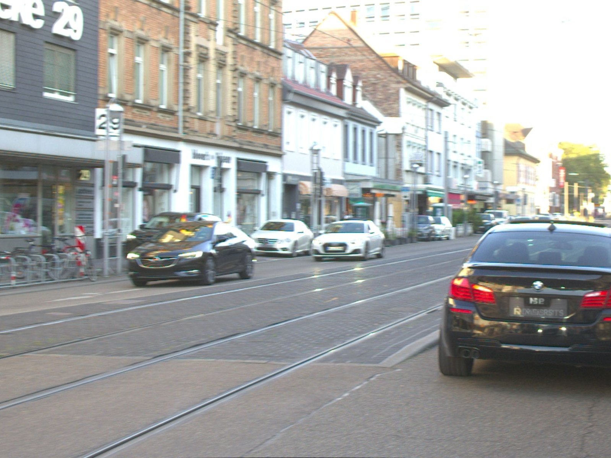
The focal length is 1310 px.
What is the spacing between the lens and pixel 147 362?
13208mm

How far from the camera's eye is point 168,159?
152ft

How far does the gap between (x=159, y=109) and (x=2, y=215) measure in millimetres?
11326

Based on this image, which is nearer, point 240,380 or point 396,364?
point 240,380

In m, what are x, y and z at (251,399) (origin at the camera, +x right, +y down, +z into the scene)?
(-0.44, 1.37, 10.62)

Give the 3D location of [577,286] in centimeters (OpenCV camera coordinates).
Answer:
(221, 46, 1068)

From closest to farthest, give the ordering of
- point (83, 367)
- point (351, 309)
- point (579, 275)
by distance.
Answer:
point (579, 275)
point (83, 367)
point (351, 309)

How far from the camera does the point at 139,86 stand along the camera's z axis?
44.0m

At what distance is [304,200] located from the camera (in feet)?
212

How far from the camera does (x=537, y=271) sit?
424 inches

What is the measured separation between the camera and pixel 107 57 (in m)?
41.3

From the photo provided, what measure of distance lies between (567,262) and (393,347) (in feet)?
13.9

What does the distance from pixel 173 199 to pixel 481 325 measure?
38.3m

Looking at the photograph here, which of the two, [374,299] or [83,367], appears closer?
[83,367]

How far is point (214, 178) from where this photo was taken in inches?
2038

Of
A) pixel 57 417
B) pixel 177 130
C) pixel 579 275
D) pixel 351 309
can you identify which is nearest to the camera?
pixel 57 417

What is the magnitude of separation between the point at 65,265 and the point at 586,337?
72.8 feet

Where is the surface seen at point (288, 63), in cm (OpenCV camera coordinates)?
(-78, -771, 6124)

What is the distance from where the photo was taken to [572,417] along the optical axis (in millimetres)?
10207

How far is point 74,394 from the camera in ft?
35.4

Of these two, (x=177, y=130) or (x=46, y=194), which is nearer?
(x=46, y=194)

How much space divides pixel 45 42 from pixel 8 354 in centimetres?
2463

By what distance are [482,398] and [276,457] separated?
3.40m
